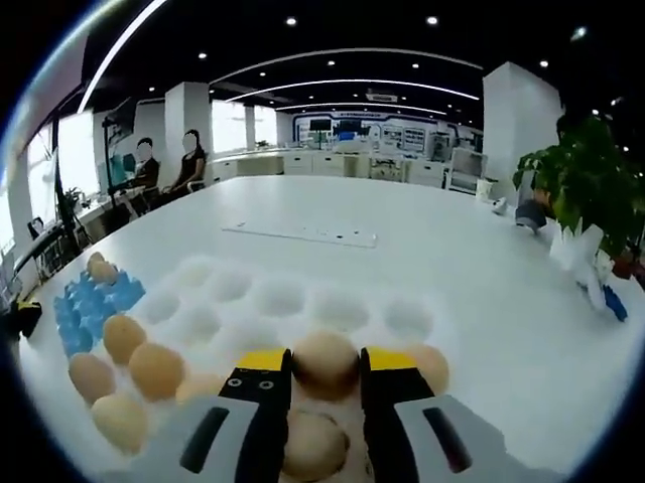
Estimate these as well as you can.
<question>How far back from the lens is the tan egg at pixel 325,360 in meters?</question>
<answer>0.097</answer>
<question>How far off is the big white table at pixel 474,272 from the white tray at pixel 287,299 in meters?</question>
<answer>0.270</answer>
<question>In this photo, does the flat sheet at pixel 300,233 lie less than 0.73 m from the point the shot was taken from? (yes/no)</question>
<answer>yes</answer>
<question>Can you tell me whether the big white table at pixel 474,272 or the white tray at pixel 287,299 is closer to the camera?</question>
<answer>white tray</answer>
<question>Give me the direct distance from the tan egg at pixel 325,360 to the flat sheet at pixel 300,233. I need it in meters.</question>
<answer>0.293</answer>
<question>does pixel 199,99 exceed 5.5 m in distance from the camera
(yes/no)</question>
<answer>no</answer>
